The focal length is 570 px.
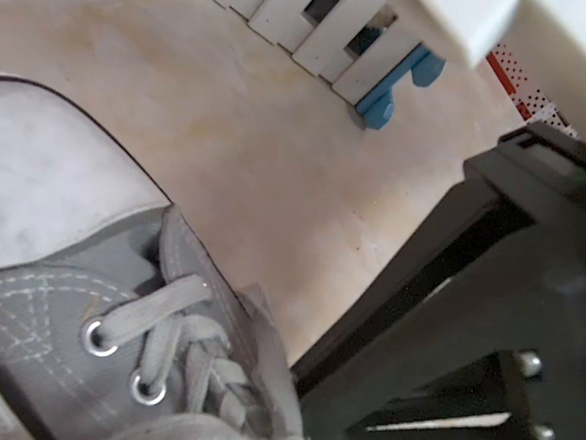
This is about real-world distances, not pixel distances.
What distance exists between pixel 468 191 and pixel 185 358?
0.090 meters

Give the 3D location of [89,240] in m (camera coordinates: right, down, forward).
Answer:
(-0.052, 0.005, 0.145)

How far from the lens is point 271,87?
1.034 feet

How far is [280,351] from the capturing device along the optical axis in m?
0.157

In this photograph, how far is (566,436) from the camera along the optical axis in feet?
0.434

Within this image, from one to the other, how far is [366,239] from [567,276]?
0.616ft

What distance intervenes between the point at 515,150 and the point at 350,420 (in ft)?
0.287

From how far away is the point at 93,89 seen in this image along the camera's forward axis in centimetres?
23.0

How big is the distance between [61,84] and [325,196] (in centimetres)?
13.5

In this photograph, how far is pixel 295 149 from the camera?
303 mm

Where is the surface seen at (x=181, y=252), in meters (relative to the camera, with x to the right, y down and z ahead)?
(-0.032, 0.010, 0.166)

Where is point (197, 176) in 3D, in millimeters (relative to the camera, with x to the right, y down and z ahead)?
(-40, -16, 244)

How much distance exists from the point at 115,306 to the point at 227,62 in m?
0.182

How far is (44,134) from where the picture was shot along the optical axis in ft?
0.506

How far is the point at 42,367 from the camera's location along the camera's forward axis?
12.8 centimetres

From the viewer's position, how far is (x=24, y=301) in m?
0.131

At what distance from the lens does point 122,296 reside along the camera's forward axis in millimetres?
143
